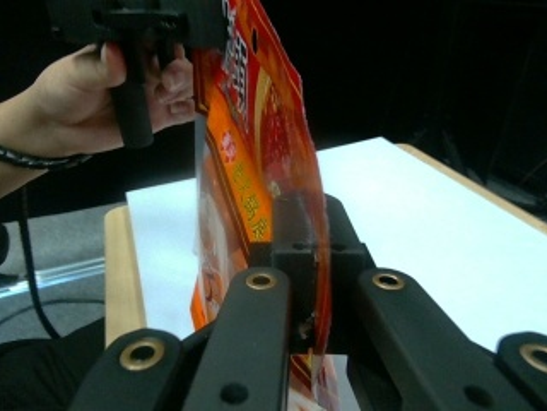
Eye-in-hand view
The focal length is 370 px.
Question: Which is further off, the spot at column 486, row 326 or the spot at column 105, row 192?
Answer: spot at column 105, row 192

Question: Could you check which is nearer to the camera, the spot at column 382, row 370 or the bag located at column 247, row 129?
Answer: spot at column 382, row 370

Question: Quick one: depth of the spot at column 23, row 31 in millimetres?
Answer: 1000

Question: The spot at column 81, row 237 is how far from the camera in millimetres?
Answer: 1537

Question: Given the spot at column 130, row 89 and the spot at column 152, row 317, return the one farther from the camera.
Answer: spot at column 152, row 317

